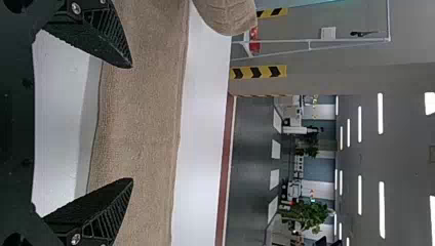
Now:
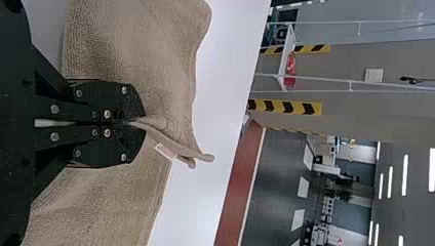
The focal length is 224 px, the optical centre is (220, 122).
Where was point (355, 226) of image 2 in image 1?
[323, 176]
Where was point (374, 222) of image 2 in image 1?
[338, 170]
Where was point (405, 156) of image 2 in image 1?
[359, 107]
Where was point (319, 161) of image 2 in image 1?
[287, 123]
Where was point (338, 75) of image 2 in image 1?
[297, 36]
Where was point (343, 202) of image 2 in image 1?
[311, 158]
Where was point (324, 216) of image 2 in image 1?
[296, 173]
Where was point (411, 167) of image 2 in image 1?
[364, 116]
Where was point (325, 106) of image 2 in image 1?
[289, 67]
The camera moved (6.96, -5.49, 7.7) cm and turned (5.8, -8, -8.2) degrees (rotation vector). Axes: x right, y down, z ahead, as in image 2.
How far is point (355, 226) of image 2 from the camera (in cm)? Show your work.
In image 1: (323, 176)
Lens distortion: small
With the camera's turn undone = (323, 176) rotated by (-5.8, 8, 8.2) degrees = (356, 224)
Shift in y = 224 - 226 = -2 px, too small to triangulate
Depth ≈ 1095.2 cm
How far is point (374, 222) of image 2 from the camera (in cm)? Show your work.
In image 1: (338, 170)
Lens distortion: small
With the camera's turn undone = (338, 170) rotated by (-5.8, 8, 8.2) degrees = (375, 221)
Shift in x = 375 - 374 = 1 px, too small to triangulate
Depth ≈ 989.4 cm
